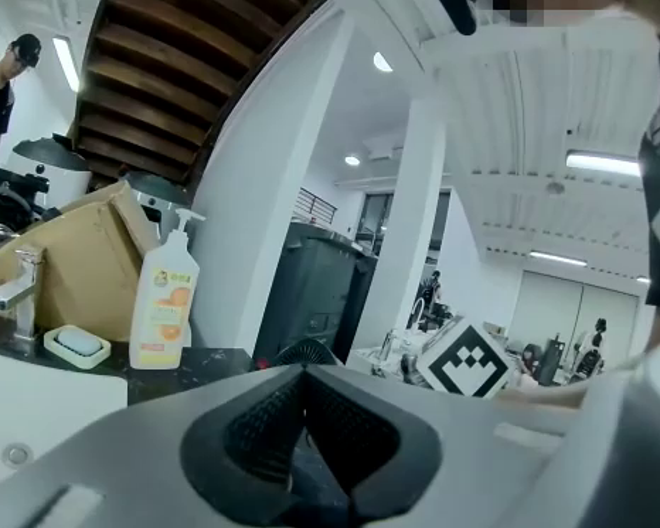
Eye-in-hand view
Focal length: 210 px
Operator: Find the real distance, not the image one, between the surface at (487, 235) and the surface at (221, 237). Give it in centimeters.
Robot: 513.9 centimeters
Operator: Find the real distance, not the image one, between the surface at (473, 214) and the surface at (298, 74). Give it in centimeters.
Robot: 359.6 centimeters
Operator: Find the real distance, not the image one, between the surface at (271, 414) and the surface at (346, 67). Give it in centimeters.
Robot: 274.5 centimeters
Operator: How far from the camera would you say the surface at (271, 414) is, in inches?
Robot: 3.0 inches
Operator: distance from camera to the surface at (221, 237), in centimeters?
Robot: 113.6 centimeters
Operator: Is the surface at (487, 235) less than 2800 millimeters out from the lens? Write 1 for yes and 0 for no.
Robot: 0
